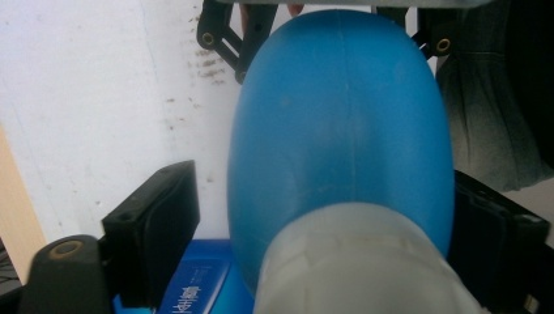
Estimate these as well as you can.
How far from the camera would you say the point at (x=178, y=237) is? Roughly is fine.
3 inches
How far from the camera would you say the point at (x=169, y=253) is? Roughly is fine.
3 inches
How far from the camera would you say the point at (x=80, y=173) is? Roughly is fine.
14 inches
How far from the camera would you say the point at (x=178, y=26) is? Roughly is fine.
12 inches
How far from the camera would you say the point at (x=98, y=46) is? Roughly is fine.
12 inches
